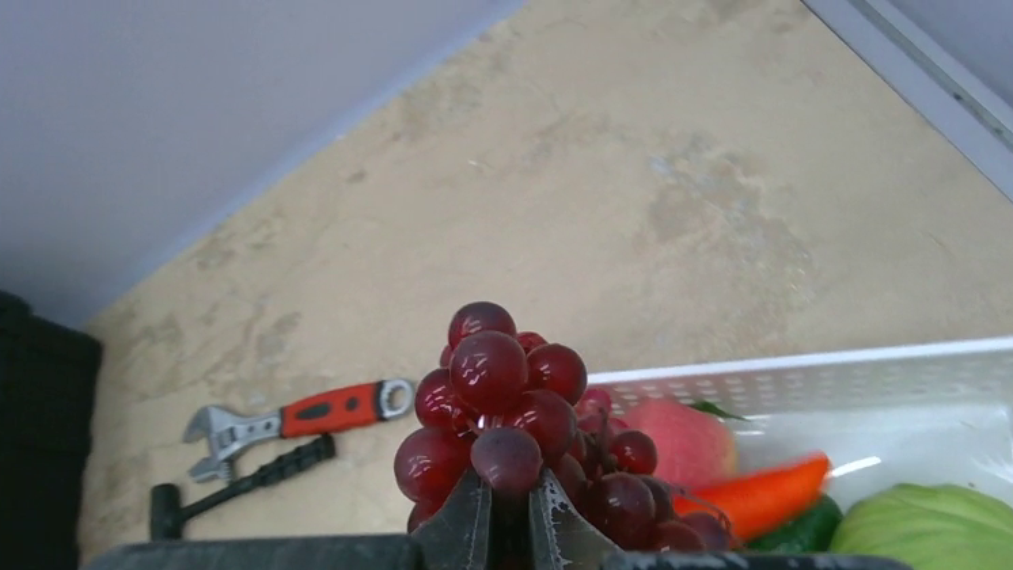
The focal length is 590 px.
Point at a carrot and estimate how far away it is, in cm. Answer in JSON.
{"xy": [762, 498], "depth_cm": 29.6}
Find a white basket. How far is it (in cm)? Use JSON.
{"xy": [962, 413], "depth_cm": 31.5}
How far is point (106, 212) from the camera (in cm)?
62.8
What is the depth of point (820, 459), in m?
0.31
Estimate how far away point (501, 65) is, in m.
0.56
